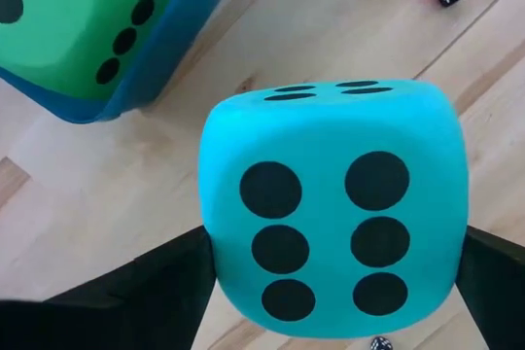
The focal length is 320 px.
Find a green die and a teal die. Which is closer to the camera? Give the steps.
Green die: pixel (66, 42), depth ≈ 14.7 cm
Teal die: pixel (334, 164), depth ≈ 8.3 cm
Depths: 8.3 < 14.7
Closer: teal die
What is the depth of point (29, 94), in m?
0.160
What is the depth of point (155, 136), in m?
0.235
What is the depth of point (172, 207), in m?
0.247
